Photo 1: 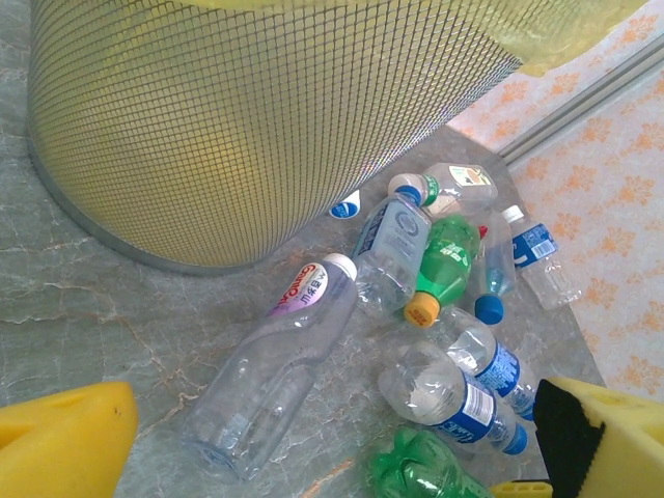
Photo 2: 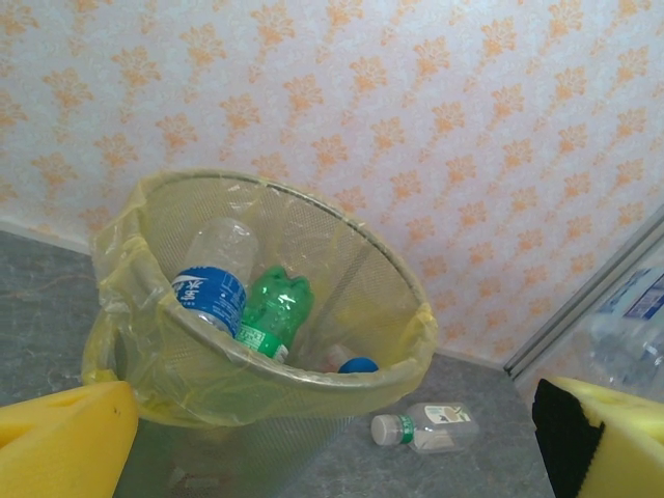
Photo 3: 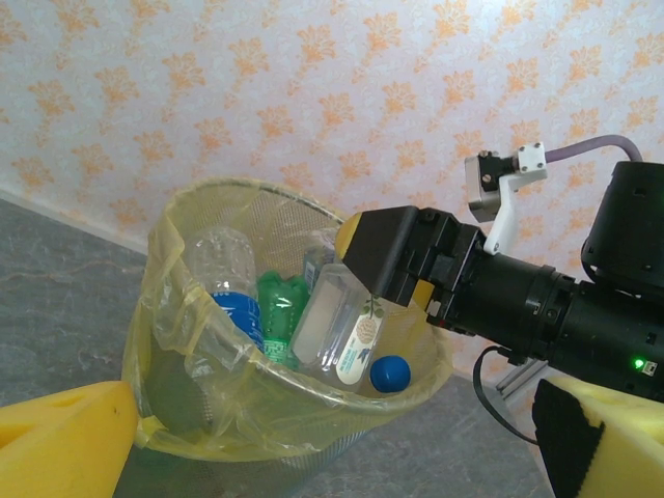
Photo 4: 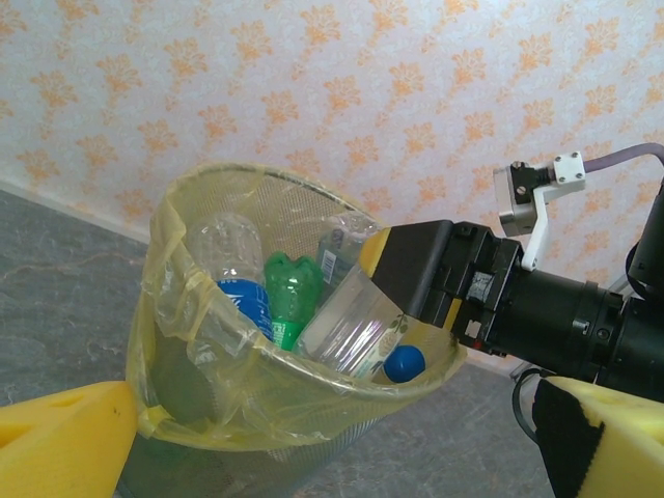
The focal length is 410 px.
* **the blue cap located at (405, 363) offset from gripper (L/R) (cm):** 5.8 to the right
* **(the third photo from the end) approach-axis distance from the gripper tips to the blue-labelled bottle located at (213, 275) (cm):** 21.5
